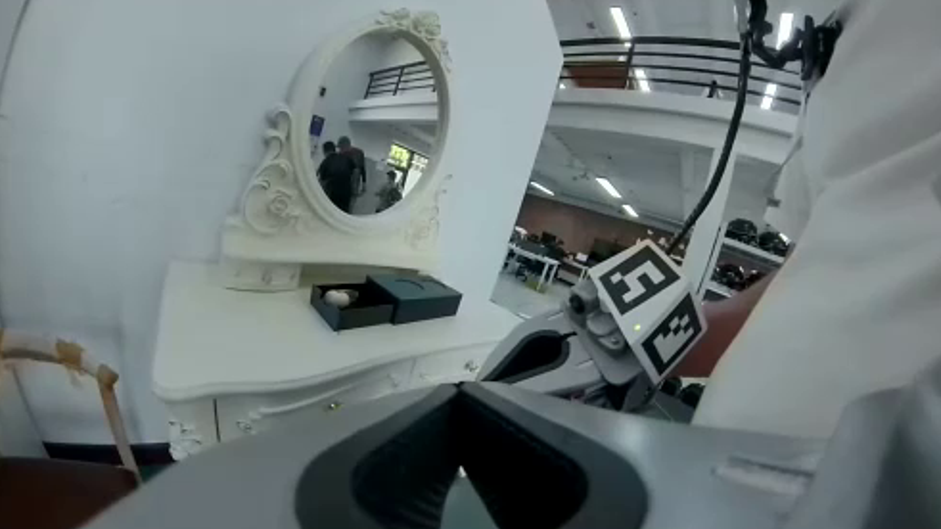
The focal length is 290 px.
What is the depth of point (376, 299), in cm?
79.3
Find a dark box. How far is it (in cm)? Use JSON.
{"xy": [370, 311], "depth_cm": 70.2}
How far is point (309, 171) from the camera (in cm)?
75.3
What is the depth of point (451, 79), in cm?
102.1
